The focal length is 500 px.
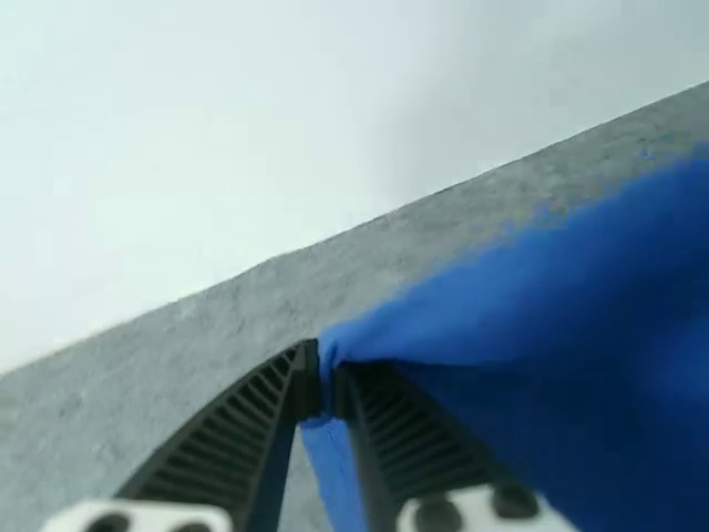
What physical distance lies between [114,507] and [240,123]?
9.96 inches

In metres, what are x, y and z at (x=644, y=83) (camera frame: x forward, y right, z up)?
(0.300, 0.175, 0.110)

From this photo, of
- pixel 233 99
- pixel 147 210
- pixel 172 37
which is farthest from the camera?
pixel 147 210

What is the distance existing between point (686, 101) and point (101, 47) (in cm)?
32.4

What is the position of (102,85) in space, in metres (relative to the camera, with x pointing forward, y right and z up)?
(0.264, -0.131, 0.095)

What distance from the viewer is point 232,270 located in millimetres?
386

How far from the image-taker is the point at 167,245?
1.192 ft

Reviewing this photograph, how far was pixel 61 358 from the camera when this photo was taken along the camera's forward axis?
426mm

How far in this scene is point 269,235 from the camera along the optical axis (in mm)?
362

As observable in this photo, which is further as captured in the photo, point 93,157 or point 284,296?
point 284,296

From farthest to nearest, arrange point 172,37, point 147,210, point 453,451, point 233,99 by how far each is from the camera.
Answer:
1. point 147,210
2. point 233,99
3. point 172,37
4. point 453,451

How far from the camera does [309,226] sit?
1.176 feet

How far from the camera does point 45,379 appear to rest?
1.381ft

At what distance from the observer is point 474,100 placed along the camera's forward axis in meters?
0.303

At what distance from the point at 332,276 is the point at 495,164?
13.3 cm

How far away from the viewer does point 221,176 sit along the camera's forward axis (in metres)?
0.322

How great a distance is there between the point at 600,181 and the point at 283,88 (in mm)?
191

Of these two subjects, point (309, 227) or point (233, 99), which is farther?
point (309, 227)

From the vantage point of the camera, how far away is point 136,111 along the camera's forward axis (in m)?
0.279

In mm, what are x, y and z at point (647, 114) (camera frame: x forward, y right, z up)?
(300, 177, 91)

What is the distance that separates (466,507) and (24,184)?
0.329 meters

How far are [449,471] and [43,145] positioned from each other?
29.9cm

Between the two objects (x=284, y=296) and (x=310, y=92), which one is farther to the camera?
(x=284, y=296)
